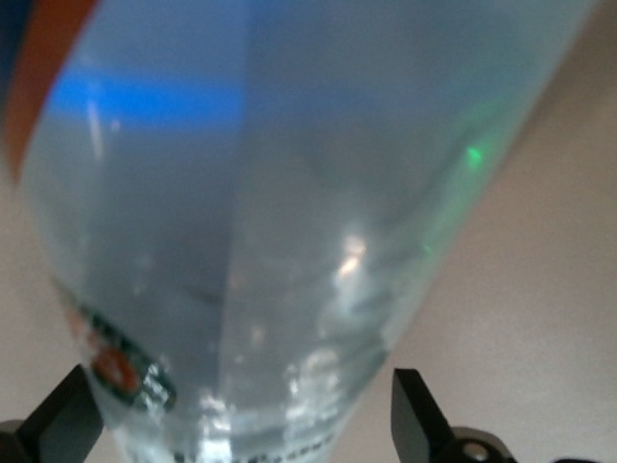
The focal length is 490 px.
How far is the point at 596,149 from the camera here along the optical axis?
0.479 ft

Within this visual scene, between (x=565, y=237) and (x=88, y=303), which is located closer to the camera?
(x=88, y=303)

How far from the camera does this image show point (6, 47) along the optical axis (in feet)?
0.327

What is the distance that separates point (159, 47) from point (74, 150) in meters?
0.037

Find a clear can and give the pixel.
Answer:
(288, 155)

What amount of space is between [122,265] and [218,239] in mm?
31

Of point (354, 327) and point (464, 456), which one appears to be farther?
point (354, 327)

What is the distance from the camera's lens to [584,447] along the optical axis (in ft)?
1.289

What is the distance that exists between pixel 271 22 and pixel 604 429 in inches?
15.15

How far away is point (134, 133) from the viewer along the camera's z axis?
117 mm

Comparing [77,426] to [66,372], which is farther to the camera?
[66,372]

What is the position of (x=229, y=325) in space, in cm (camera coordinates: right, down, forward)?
(-2.6, 3.1, 16.1)

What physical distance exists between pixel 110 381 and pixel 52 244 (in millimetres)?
51

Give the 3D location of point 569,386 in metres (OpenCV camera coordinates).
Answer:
(0.149, 0.088, 0.292)

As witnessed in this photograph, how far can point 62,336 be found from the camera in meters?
0.195

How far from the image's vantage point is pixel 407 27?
10.7cm

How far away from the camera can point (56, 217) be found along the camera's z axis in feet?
0.450

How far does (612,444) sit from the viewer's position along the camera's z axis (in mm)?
393
